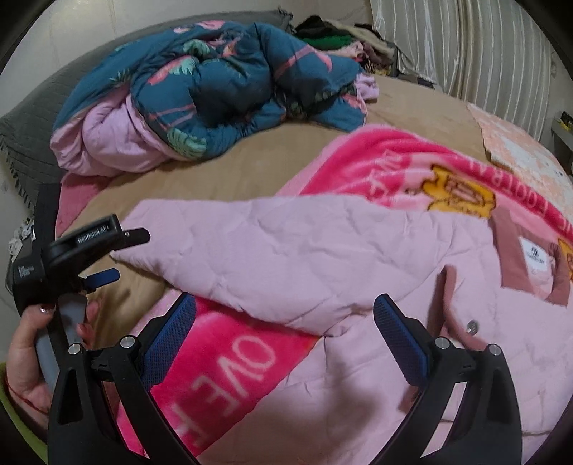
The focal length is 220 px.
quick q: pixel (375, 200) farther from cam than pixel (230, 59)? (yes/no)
No.
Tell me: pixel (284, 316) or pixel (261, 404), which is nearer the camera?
Pixel (261, 404), I think.
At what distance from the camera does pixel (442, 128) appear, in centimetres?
52.8 cm from the camera.
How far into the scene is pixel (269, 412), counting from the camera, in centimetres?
Pixel (269, 412) sits about 13.4 cm away.
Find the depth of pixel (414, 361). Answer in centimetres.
Maybe 6.1 cm.
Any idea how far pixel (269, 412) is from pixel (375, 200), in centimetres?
Just about 30.8 cm.
